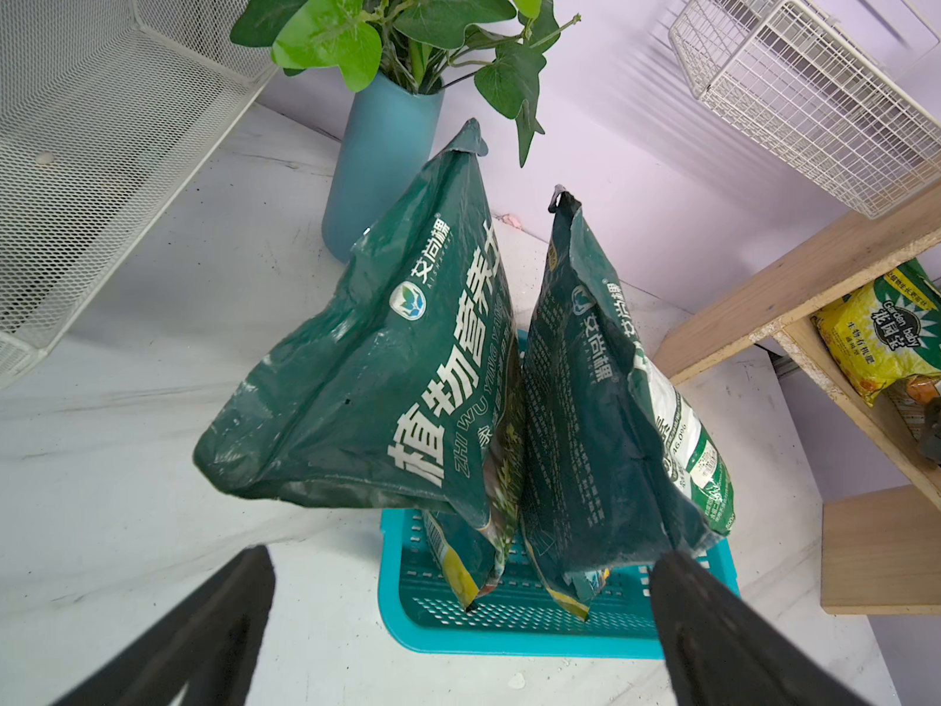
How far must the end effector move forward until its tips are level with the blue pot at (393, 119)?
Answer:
330 mm.
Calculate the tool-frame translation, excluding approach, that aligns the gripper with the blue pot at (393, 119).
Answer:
Left 68 mm, up 99 mm.
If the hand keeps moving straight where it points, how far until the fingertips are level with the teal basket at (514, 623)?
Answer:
114 mm.
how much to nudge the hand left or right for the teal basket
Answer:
Right 32 mm.
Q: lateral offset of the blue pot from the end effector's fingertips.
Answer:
Left 68 mm.
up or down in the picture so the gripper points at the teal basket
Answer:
Down.
